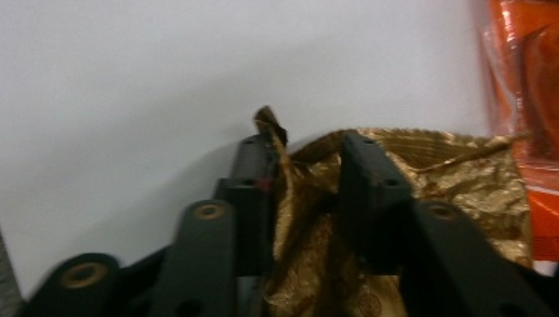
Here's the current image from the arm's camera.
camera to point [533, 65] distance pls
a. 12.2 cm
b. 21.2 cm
a.
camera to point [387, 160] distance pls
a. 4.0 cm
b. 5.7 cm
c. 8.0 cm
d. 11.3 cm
c.
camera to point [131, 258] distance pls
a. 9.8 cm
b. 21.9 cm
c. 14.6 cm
a.
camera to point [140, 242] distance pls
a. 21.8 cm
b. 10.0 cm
b.
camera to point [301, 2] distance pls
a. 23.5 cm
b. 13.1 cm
b.
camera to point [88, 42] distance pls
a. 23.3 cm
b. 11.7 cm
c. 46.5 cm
b.
